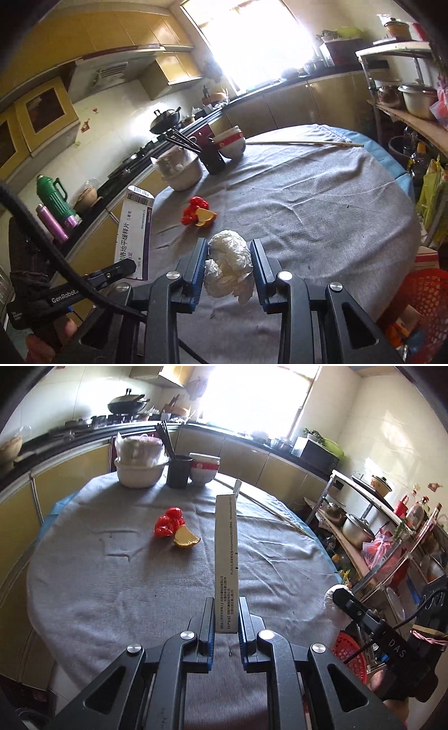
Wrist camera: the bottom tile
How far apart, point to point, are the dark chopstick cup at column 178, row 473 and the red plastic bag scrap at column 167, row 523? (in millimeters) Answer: Close to 267mm.
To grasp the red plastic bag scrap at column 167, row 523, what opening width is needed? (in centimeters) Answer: About 4.4cm across.
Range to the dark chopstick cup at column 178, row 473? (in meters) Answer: 0.499m or so.
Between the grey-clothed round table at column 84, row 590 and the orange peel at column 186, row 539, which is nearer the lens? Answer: It looks like the grey-clothed round table is nearer.
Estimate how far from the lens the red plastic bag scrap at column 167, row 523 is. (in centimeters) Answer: Approximately 32.9cm.
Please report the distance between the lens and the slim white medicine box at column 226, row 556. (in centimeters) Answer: Close to 11.4cm.
